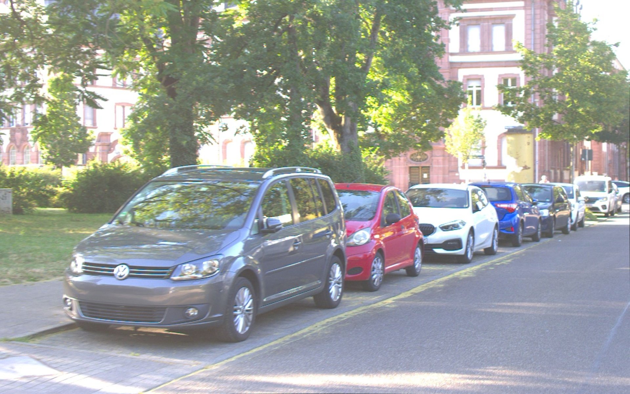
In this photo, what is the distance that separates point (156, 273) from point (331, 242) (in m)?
3.11

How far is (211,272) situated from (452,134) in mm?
57915

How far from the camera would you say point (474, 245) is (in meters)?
20.6

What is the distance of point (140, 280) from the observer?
10.3 metres

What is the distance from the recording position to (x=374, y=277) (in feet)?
49.8

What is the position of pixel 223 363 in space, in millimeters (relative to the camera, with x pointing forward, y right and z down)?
(9840, -779, 1480)

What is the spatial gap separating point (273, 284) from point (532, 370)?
3.18m

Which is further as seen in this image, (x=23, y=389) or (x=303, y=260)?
(x=303, y=260)

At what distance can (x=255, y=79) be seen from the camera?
2831 cm

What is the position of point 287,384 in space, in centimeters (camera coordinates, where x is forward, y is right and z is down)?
(869, -19, 147)

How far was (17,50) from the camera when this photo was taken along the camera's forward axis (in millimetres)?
43546

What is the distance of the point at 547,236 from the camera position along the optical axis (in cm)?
2850

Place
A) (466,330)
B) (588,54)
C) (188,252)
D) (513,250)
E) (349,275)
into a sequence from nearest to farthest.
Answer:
(188,252)
(466,330)
(349,275)
(513,250)
(588,54)

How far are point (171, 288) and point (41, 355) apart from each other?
49.6 inches

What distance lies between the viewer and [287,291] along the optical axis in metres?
11.9

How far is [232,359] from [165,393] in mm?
1435

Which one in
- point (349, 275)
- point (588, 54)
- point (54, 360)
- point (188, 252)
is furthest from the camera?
point (588, 54)

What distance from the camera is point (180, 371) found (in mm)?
9415

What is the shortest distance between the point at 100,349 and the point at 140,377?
139cm

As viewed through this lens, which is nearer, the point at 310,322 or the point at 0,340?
the point at 0,340

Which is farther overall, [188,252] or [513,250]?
[513,250]

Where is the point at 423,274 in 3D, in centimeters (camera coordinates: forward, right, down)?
(1759, 173, 126)

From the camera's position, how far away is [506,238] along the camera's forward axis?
2352cm
